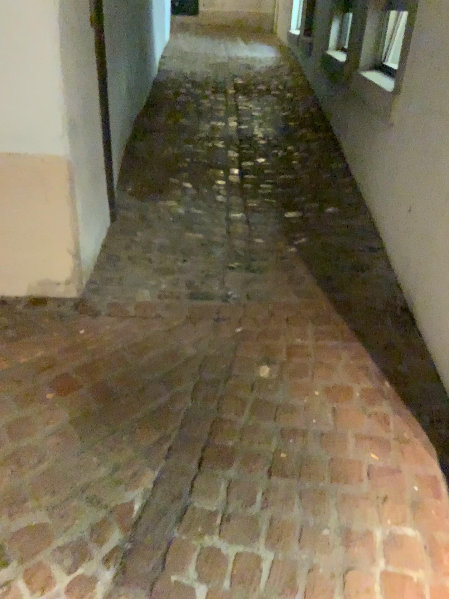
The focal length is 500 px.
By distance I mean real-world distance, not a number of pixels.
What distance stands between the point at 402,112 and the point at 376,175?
0.45 m

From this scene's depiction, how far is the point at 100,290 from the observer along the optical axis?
212 centimetres

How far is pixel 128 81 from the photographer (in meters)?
3.58

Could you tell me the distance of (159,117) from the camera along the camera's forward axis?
173 inches

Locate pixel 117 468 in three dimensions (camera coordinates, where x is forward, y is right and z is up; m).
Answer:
(1.42, -0.30, -0.50)

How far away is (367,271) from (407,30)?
1158mm

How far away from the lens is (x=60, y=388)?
5.35 ft

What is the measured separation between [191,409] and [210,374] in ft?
0.58

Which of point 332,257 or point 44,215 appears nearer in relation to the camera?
point 44,215

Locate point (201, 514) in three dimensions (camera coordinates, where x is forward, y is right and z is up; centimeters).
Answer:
(132, -6, -58)

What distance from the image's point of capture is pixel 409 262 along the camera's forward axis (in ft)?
7.05

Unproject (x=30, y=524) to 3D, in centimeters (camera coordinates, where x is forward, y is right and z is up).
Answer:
(126, -49, -58)

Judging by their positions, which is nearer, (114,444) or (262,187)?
(114,444)

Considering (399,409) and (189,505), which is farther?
(399,409)

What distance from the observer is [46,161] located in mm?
1770

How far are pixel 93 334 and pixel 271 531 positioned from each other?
3.17ft

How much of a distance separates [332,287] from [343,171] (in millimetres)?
1491

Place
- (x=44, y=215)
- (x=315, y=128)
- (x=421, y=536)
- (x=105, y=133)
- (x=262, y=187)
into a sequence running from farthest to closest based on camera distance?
1. (x=315, y=128)
2. (x=262, y=187)
3. (x=105, y=133)
4. (x=44, y=215)
5. (x=421, y=536)

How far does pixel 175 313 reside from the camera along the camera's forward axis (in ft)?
6.73

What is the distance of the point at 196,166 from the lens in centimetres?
345

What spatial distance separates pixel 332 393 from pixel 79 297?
108cm

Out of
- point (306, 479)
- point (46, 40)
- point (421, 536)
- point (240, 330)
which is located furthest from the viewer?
point (240, 330)

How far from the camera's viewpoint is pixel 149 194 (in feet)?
9.85
